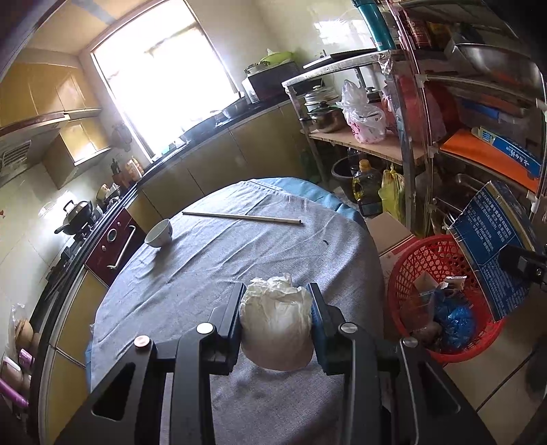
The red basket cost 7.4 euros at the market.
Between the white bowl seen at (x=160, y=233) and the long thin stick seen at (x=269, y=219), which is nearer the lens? The long thin stick.
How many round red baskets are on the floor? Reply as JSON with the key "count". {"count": 1}
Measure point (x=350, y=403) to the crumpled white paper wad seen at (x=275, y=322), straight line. Approximately 4.7 cm.
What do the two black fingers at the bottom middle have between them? A crumpled white wad
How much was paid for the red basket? 7.4 euros
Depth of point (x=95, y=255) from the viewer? Approximately 72.6 cm.
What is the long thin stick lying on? The cloth-covered table
